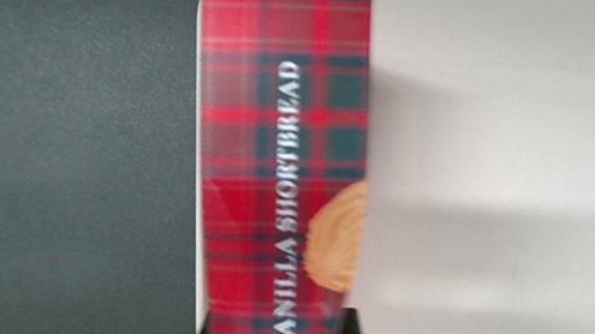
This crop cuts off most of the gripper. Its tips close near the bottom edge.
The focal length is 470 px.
From fingertips to the plaid box at (284, 34), what's the distance, in cm? Answer in JSON.
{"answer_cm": 10.4}

